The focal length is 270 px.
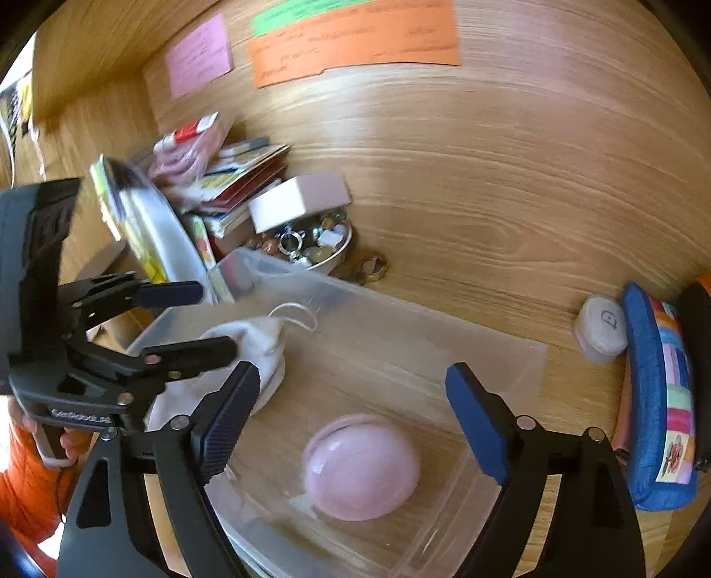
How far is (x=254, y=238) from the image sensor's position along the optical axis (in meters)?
0.279

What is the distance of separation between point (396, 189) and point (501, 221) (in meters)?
0.103

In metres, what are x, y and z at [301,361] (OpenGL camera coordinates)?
(-0.044, -0.057, -0.234)

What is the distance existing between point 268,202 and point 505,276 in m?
0.242

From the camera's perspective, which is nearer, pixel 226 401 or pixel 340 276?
pixel 226 401

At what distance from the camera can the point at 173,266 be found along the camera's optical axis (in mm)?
322

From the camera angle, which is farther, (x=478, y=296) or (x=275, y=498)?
(x=478, y=296)

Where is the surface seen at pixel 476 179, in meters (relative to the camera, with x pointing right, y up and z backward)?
(0.106, 0.098, -0.202)

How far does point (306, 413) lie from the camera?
198 mm

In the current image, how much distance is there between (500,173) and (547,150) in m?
0.048

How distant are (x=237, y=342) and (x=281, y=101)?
24.3 centimetres

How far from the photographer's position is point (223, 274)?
0.235 metres

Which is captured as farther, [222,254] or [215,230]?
[222,254]

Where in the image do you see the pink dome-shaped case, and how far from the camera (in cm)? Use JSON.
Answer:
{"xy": [362, 467], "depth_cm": 12.4}

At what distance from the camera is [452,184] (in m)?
0.216

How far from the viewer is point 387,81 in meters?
0.176

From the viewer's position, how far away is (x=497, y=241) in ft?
0.746

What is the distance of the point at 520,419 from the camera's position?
0.226 ft
